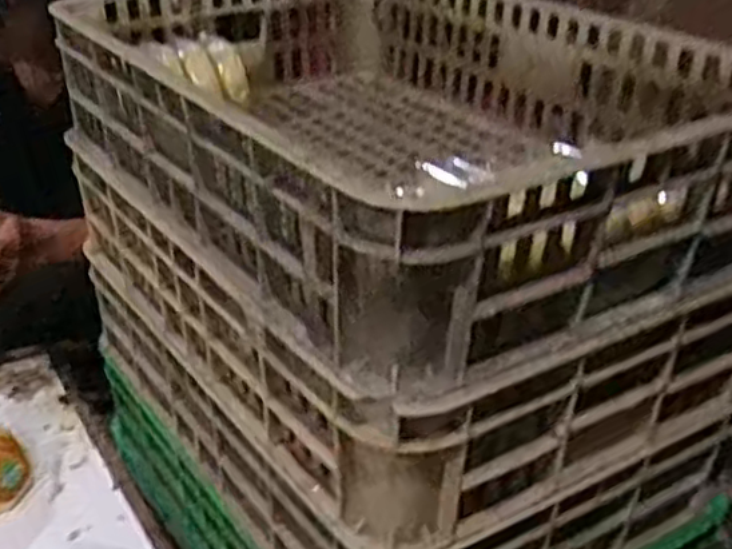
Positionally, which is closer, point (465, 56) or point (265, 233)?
point (265, 233)

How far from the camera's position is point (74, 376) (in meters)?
1.243

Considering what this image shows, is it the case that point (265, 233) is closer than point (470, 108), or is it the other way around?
point (265, 233)

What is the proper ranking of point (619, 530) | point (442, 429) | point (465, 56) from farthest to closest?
1. point (465, 56)
2. point (619, 530)
3. point (442, 429)

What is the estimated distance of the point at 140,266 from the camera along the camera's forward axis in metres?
0.832

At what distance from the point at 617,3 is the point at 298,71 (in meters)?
0.637

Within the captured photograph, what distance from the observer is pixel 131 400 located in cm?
97.7

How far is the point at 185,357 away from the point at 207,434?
0.255 feet

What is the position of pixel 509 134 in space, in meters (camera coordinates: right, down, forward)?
(0.141, -0.140, 0.914)

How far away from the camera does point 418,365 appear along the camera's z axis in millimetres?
534

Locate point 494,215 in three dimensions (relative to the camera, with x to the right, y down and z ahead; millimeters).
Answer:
(73, -33, 526)

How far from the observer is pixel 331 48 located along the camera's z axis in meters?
1.074

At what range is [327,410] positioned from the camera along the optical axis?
1.880 ft

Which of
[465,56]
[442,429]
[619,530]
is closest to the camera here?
[442,429]

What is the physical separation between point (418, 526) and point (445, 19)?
580 mm

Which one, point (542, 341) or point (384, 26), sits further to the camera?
point (384, 26)

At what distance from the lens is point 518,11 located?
2.907 feet

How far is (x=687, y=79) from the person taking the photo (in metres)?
0.751

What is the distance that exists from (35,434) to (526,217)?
849 mm

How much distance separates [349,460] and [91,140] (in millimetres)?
454

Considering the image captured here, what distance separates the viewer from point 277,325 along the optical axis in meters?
0.603

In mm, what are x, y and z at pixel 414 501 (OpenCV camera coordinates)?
(32, 155, 596)

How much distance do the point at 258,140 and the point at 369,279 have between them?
11.7cm
